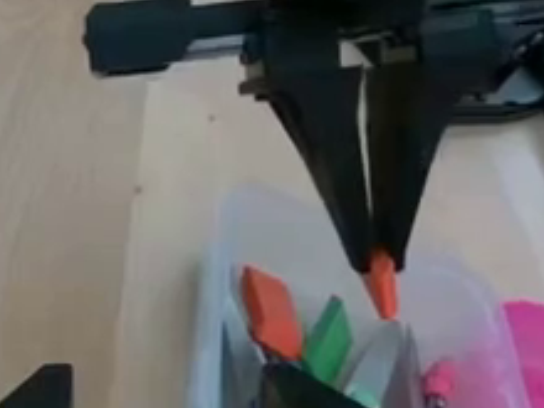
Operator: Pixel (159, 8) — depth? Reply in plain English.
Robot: I'd estimate 244 millimeters.
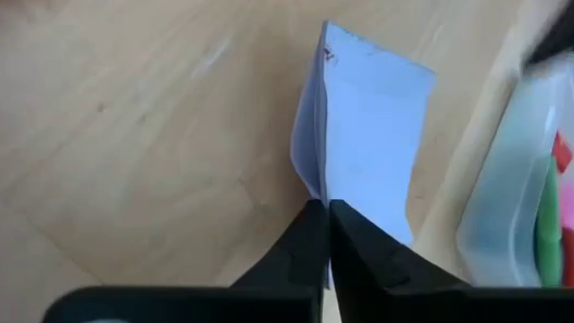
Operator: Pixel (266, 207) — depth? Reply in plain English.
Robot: I'd estimate 101 millimeters.
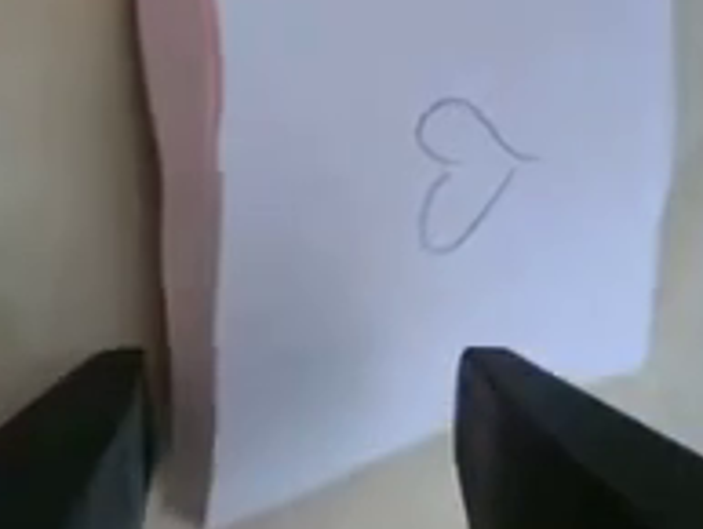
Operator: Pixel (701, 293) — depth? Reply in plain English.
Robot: I'd estimate 178 millimeters.
